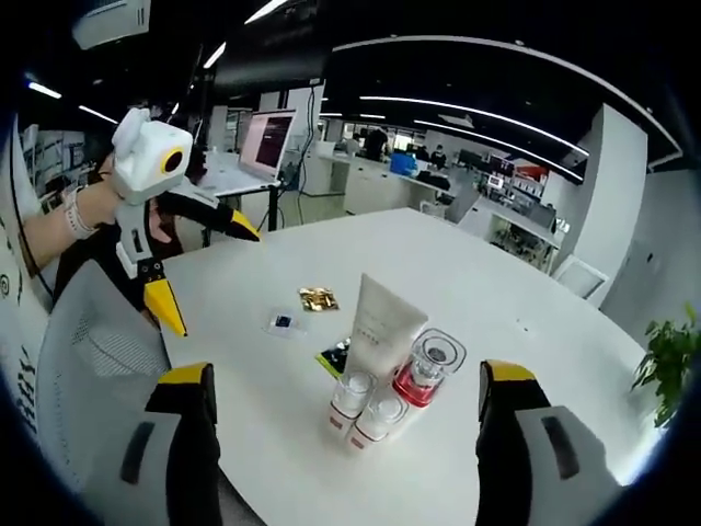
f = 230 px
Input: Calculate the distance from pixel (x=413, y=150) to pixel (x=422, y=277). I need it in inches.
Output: Best guess: 199.8 in.
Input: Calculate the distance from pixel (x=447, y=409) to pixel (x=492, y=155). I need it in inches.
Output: Best guess: 209.4 in.
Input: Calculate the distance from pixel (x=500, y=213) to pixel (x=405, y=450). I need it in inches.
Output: Best guess: 98.8 in.
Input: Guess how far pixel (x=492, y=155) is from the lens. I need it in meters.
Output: Maybe 3.860 m.
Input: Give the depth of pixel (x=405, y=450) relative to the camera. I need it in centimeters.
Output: It's roughly 20.2 cm from the lens.
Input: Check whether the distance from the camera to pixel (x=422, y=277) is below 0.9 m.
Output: yes
